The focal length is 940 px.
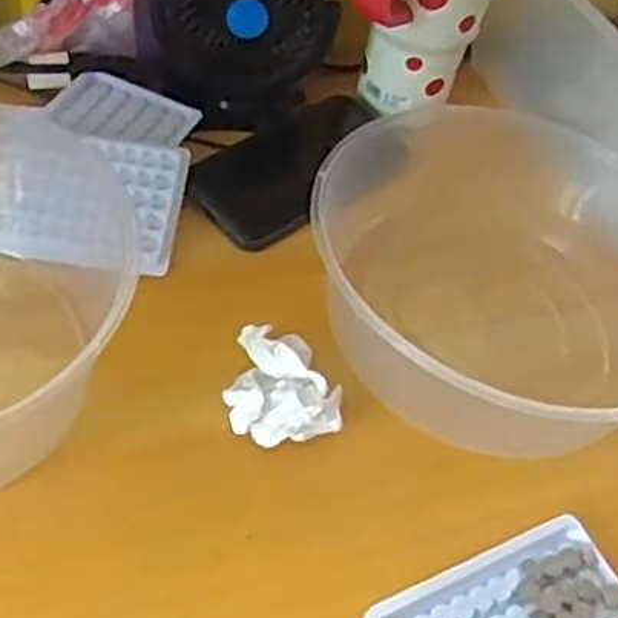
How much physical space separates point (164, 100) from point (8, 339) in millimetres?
224

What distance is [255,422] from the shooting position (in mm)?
518

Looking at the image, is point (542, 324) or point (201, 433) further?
point (542, 324)

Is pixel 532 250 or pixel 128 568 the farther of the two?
pixel 532 250

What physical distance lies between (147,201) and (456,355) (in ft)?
0.768

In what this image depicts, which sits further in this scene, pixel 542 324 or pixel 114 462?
pixel 542 324

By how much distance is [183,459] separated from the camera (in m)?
0.515

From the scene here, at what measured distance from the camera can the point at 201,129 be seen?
66.4 cm

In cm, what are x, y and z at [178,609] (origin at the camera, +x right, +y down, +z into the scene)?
(-6.2, 14.2, 46.2)

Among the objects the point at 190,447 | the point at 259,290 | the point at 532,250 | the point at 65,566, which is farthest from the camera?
the point at 532,250

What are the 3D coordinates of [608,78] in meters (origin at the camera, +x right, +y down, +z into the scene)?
(0.203, -0.156, 0.629)

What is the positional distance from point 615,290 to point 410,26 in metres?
0.230

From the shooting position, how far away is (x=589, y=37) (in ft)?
2.049

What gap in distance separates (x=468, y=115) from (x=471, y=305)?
133mm

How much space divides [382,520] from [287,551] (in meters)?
0.058

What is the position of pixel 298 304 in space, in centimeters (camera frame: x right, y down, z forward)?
(-0.7, -0.3, 57.5)

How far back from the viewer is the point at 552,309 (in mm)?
625

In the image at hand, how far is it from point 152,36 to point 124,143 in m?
0.087

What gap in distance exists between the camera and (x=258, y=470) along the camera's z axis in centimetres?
51.3

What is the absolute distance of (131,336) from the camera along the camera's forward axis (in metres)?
0.556

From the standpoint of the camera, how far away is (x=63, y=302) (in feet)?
1.818

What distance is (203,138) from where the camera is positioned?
664 millimetres

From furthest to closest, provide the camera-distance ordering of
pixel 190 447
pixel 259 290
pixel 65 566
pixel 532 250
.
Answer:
pixel 532 250 > pixel 259 290 > pixel 190 447 > pixel 65 566
